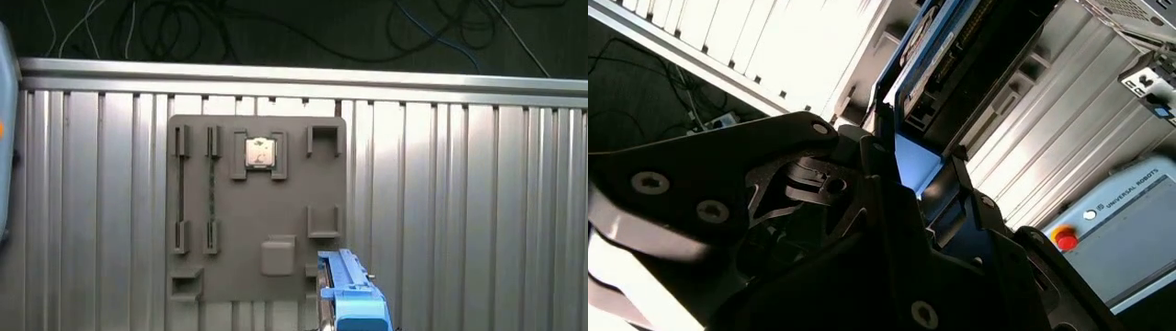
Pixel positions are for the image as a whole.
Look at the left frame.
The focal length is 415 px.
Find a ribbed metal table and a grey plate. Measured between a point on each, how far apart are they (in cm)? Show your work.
Ribbed metal table: at (502, 233), depth ~ 51.7 cm
Grey plate: at (256, 210), depth ~ 48.5 cm
Difference in the image plane ~ 30.3 cm
Depth difference = 51.7 - 48.5 = 3.2 cm
Total distance = sqrt(difference in the image plane**2 + depth difference**2) = sqrt(30.3**2 + 3.2**2) = 30.5 cm
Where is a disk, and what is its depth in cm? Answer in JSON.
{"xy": [354, 293], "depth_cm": 15.5}
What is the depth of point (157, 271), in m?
0.486
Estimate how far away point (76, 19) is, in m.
1.272
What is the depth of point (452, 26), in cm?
134.2
